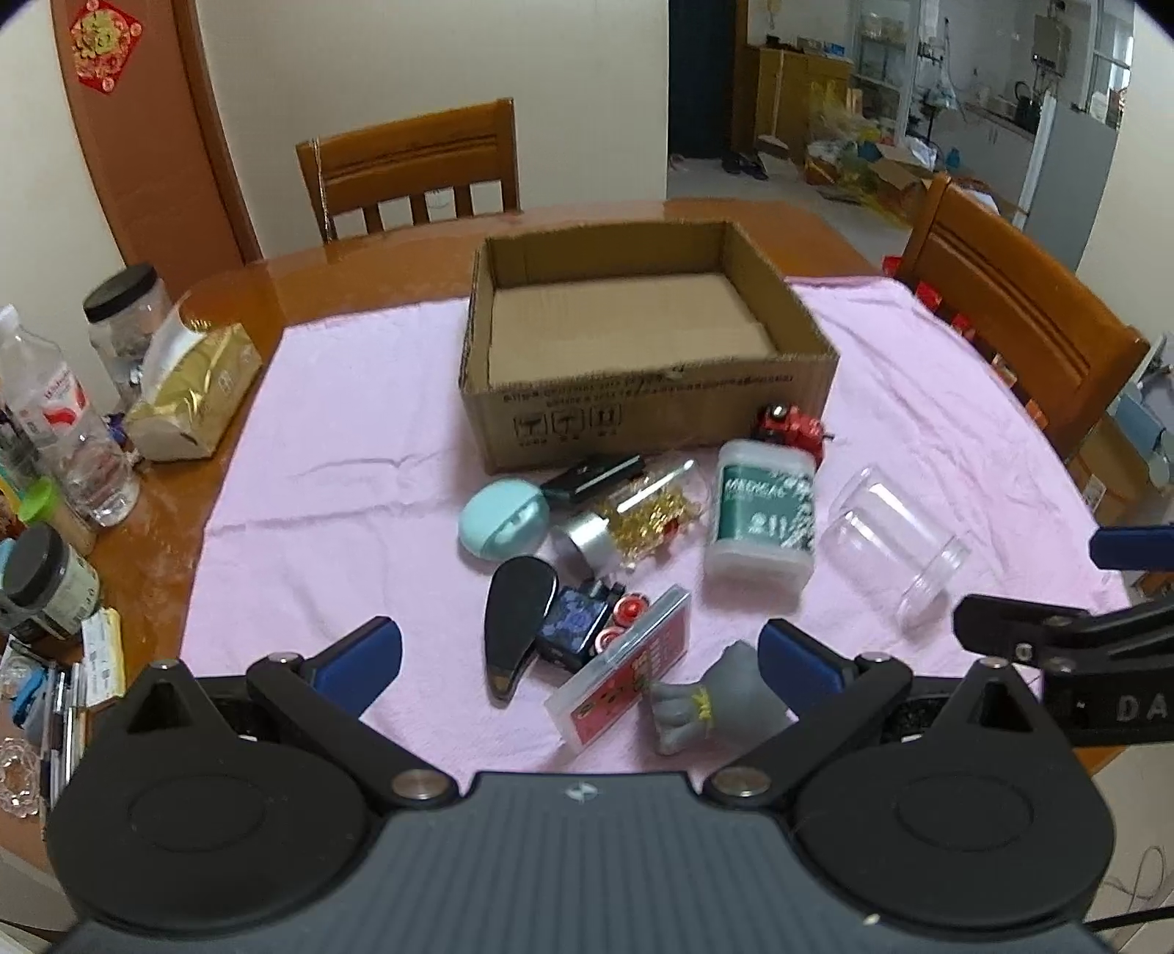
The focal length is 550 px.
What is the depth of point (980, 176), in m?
2.92
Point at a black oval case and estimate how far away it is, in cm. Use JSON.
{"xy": [518, 623], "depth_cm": 29.5}
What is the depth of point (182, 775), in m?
0.05
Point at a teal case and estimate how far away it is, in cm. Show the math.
Pixel: (503, 524)
Edges: (458, 533), (549, 508)
Apparent size = √((549 - 458)² + (533 - 508)²) = 94 px
True size ≈ 5.8 cm
Distance from the camera = focal length · true size / apparent size = 550 · 5.8 / 94 = 33.9 cm
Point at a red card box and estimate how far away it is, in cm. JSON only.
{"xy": [631, 672], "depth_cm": 25.1}
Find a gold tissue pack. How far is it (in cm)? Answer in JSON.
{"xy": [196, 390], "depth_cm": 39.0}
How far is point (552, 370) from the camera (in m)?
0.42
